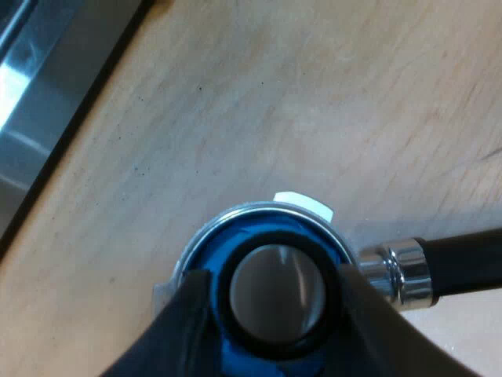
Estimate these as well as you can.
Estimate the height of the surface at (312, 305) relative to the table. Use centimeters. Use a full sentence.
Measured up from the table, the surface at (312, 305) is at 10.8 cm.
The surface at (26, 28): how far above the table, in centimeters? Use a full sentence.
Relative to the table, the height of the surface at (26, 28) is 4.5 cm.
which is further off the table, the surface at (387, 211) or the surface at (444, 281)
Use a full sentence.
The one that's higher is the surface at (444, 281).
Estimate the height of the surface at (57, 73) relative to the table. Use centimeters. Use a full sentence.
Relative to the table, the height of the surface at (57, 73) is 2.1 cm.
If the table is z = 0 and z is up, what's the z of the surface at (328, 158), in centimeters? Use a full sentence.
The surface at (328, 158) is 0.0 cm above the table.
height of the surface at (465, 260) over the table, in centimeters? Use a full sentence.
The surface at (465, 260) is 3.2 cm above the table.
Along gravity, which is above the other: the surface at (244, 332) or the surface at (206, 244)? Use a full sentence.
The one that's higher is the surface at (244, 332).
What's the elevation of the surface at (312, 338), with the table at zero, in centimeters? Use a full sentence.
The surface at (312, 338) is 10.8 cm above the table.
